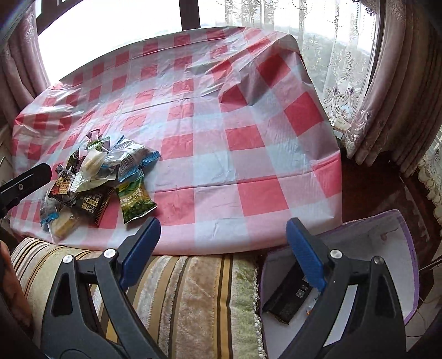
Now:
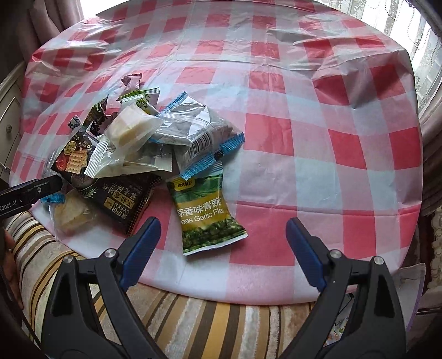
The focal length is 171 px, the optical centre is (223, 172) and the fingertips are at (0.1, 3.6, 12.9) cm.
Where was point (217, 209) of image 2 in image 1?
[138, 194]
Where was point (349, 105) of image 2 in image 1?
[248, 104]
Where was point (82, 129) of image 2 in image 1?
[66, 170]
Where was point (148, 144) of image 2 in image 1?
[104, 170]
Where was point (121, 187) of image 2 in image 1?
[90, 195]
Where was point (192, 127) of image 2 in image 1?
[124, 154]
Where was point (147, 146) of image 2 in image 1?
[104, 171]
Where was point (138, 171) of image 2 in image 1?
[98, 184]
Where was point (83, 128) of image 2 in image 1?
[66, 169]
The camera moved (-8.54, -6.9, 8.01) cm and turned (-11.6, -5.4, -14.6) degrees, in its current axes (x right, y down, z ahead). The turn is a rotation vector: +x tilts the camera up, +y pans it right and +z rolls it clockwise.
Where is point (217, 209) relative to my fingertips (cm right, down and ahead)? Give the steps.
Match in image 1: (138, 194)
Lens distortion: small
Corrected for the turn = (138, 194) rotated by (11.6, 5.4, 14.6) degrees = (158, 140)
Disparity in y = 140 - 209 = -69 px
Pixels from centre = 140 - 172 = -32 px
Depth = (focal length · move down - pixels from centre · move ahead) / disparity = (171 · (-6.9) - (-32) · 8.01) / (-69) = (-1179.9 - (-256.32)) / (-69) = -923.58 / (-69) = 13.4 cm
Right of the camera = (x - centre x) · depth / focal length = (217 - 223) · 13.4 / 171 = -0.5 cm
Down from the camera = (y - centre y) · depth / focal length = (209 - 172) · 13.4 / 171 = 2.9 cm
From the fingertips = (right, down, depth) - fingertips = (-0.5, 2.9, 13.4) - (0.1, 3.6, 12.9) = (-0.6, -0.7, 0.5) cm
Between the fingers? maybe
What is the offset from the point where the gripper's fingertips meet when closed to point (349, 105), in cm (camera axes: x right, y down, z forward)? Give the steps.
Match in image 1: (248, 104)
Lens distortion: too large to triangulate
Estimated depth ≈ 20.6 cm
Right of the camera ≈ 20.7 cm
Down from the camera ≈ -10.9 cm
From the fingertips = (right, down, depth) - fingertips = (20.7, -10.9, 20.6) - (0.1, 3.6, 12.9) = (20.6, -14.5, 7.7) cm
Between the fingers? no
